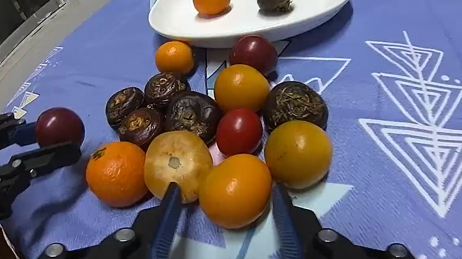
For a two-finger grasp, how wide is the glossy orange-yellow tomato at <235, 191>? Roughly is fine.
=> I'd say 0.03 m.
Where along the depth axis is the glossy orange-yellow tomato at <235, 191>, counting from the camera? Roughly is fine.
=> It's 0.11 m away.
